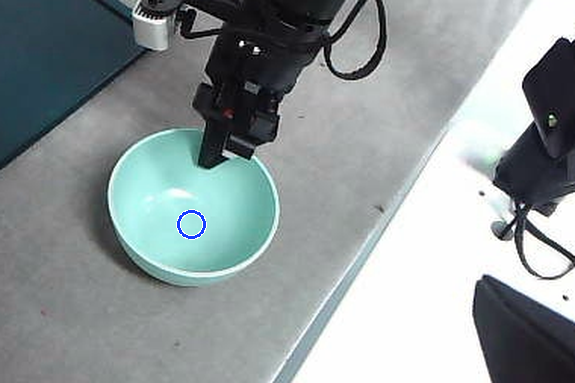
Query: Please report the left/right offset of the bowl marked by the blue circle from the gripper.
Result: Best guess: 0.024 m to the left.
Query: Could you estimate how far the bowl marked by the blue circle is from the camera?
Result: It's roughly 0.522 m from the lens.
